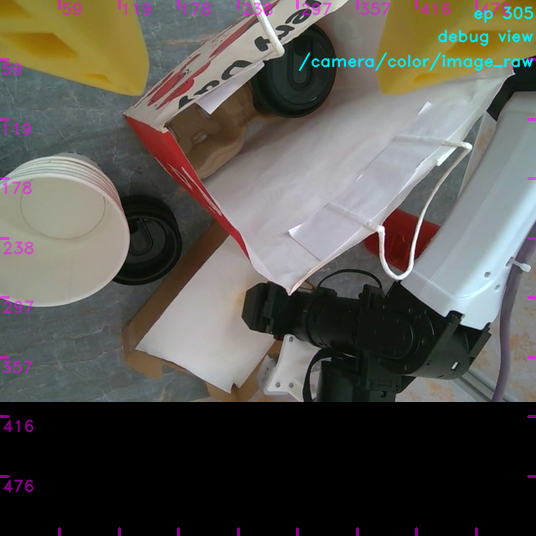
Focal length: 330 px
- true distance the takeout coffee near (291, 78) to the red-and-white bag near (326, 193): 0.13 metres.
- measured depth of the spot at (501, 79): 0.21 metres.
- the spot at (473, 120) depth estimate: 0.21 metres.
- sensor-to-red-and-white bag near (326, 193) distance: 0.25 metres.
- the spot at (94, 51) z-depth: 0.07 metres.
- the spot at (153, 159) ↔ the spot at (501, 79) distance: 0.34 metres.
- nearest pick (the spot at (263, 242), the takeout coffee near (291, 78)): The spot at (263, 242).
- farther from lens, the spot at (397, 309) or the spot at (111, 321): The spot at (111, 321).
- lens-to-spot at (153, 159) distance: 0.38 metres.
